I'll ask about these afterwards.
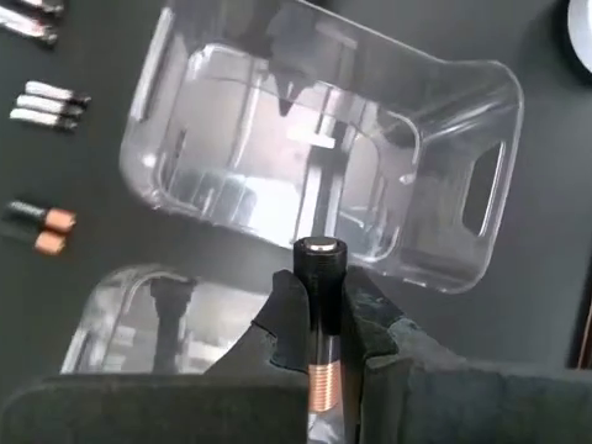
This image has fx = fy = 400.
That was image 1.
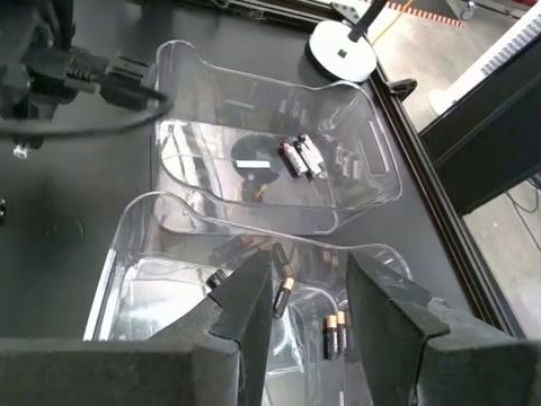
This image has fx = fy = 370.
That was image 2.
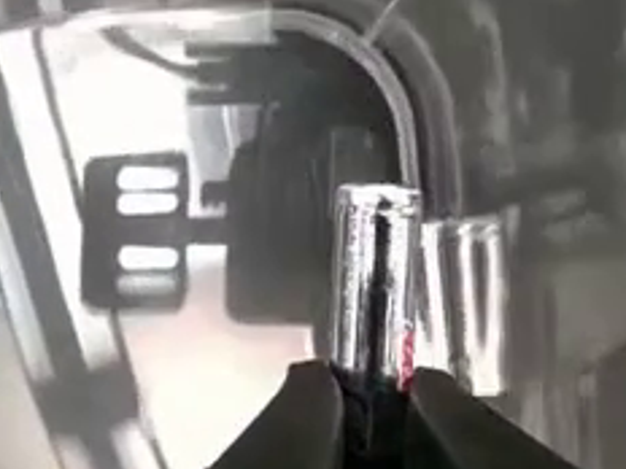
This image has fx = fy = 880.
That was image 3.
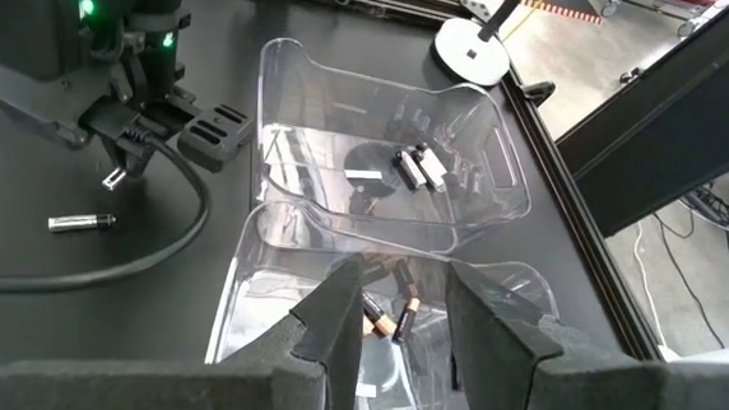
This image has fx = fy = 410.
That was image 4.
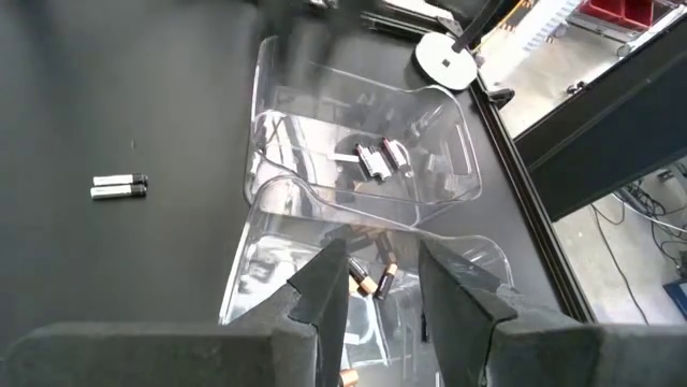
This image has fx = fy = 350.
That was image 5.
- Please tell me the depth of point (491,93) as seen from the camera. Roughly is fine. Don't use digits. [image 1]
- forty-two centimetres
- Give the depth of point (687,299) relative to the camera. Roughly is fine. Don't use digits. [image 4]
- one hundred seventy-four centimetres
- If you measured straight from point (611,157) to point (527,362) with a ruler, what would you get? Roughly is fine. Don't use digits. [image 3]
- four centimetres
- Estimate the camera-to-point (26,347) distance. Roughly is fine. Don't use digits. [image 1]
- thirty centimetres
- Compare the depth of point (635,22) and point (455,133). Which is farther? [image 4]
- point (635,22)
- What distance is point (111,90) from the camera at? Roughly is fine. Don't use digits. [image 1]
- thirty-two centimetres
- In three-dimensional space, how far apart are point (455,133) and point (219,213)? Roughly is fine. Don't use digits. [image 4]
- twenty-eight centimetres
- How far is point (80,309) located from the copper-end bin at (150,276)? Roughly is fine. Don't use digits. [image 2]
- six centimetres
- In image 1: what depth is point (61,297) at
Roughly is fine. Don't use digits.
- thirty-one centimetres
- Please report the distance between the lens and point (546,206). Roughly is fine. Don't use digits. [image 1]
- forty-four centimetres
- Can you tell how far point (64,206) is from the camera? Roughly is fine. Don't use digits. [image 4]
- thirty-four centimetres
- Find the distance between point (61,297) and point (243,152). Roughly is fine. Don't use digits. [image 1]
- nineteen centimetres
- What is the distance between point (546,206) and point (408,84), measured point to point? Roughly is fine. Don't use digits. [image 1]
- twenty centimetres
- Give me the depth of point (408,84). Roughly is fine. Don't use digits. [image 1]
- forty centimetres
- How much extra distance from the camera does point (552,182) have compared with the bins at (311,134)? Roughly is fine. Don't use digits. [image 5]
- ninety-six centimetres
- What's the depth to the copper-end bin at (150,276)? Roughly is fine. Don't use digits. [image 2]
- thirty-four centimetres
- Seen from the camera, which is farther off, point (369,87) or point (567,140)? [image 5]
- point (567,140)
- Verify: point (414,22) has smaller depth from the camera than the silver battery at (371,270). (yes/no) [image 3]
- no
